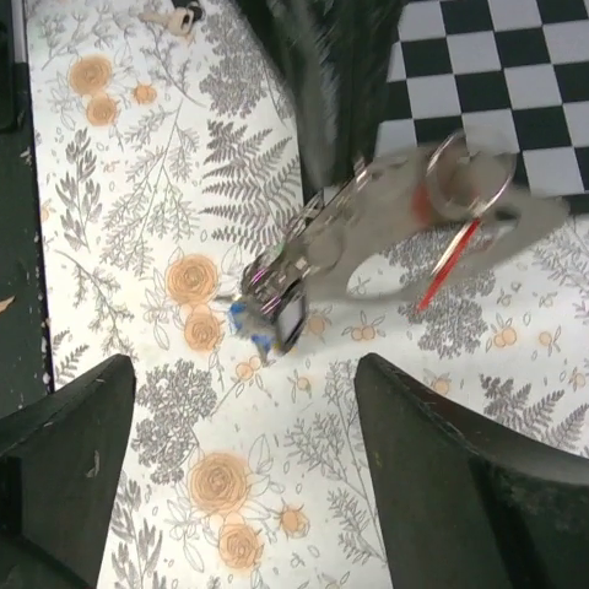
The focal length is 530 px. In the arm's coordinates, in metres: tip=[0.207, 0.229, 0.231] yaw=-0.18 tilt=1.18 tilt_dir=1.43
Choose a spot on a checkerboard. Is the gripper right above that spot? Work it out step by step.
Checkerboard: at (583, 76)
Going straight down, the gripper lands at: (282, 423)
Error right in the image: about 0.231 m
Error up in the image: about 0.248 m
Image right, in the arm's axes = (cos(yaw), sin(yaw)) = (cos(-0.18), sin(-0.18)) = (0.984, -0.179)
Image up, in the arm's axes = (-sin(yaw), cos(yaw)) = (0.179, 0.984)
Move = error right * image right + error up * image up = 0.231 * (0.984, -0.179) + 0.248 * (0.179, 0.984) = (0.272, 0.203) m
Goal = tip + move = (0.207, 0.229) + (0.272, 0.203) = (0.479, 0.432) m
Distance to move = sqrt(0.272^2 + 0.203^2) = 0.339 m
Lined up (within 0.02 m)? 0.339 >= 0.02, so no
